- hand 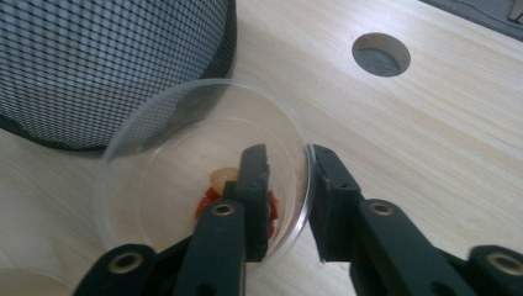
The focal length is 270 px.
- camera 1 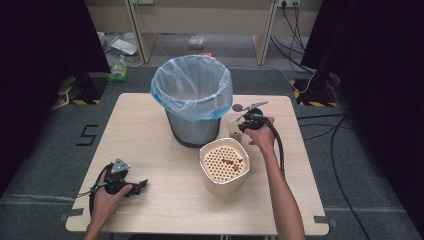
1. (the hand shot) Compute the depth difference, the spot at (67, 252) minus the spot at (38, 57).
about 6.1 centimetres
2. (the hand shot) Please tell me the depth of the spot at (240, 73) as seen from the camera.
about 21.9 centimetres
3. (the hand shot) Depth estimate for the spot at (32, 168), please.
about 18.5 centimetres
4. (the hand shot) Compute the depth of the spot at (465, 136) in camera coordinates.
about 19.9 centimetres
